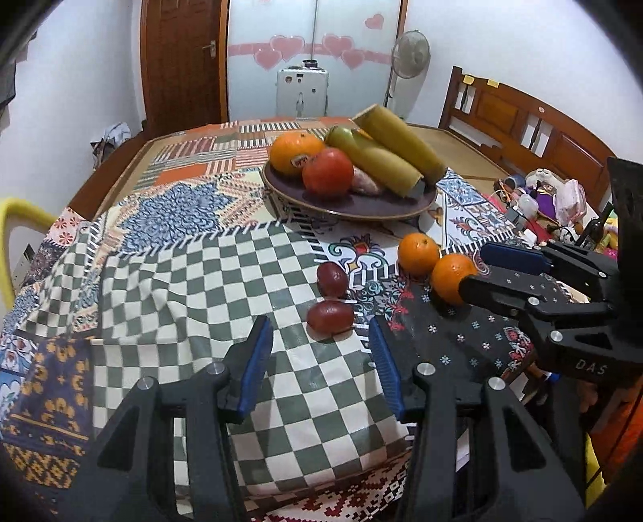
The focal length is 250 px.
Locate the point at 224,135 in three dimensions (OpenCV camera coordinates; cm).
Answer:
(-43.5, -54.8, 93.9)

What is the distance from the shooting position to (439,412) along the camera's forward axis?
0.179 ft

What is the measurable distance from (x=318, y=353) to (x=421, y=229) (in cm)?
16.3

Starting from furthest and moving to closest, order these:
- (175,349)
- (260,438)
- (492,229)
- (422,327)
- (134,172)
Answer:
(134,172)
(492,229)
(422,327)
(175,349)
(260,438)

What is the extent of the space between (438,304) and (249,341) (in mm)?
136

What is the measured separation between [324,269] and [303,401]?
87 mm

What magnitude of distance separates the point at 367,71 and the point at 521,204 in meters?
1.92

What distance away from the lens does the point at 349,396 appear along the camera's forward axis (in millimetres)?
118

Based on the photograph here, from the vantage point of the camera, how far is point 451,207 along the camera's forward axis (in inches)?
10.78

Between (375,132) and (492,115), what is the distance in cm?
145.1

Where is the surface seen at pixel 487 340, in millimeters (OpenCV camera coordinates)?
(119, 59, 142)

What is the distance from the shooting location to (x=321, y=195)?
0.732 ft

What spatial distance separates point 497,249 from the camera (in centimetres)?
15.1

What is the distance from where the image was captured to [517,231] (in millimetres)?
256

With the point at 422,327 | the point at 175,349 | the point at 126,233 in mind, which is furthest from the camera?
the point at 126,233

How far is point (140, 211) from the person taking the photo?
0.755ft

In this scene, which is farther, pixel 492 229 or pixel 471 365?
pixel 492 229

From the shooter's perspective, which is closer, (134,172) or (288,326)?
(288,326)

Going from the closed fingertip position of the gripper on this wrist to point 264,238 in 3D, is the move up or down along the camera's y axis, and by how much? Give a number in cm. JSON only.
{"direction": "up", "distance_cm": 5.3}

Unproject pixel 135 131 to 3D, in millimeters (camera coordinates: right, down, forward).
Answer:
(-1932, -1314, 1741)

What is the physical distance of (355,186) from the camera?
244mm

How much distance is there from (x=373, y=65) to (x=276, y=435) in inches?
96.75

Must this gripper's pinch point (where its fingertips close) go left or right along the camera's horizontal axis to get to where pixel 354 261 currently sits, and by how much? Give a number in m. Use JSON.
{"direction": "right", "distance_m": 0.026}

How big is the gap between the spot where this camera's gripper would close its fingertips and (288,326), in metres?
0.03

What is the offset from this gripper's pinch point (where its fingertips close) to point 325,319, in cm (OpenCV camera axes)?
(0.2, 0.0, 0.9)

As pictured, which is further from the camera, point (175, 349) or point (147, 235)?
point (147, 235)

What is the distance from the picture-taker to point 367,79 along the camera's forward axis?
5.809ft
